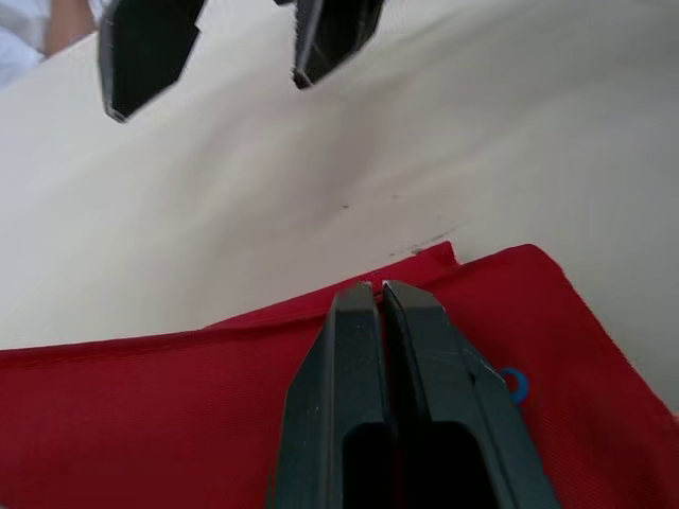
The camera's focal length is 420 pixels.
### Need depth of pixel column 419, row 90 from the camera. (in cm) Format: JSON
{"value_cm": 16.8}

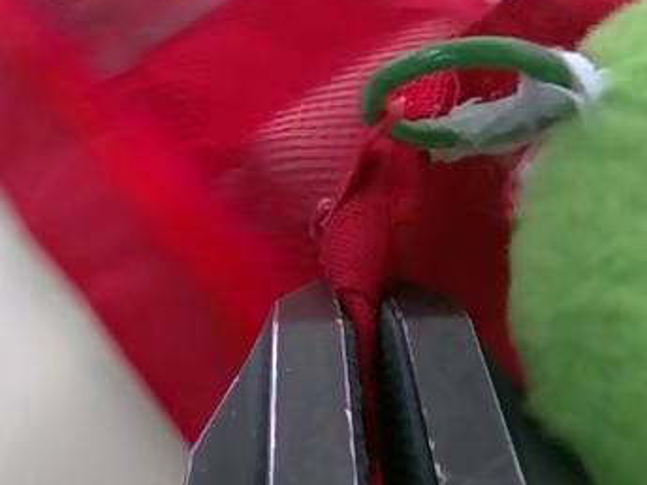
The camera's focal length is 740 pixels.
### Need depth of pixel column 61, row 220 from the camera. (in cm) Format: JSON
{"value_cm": 22.3}

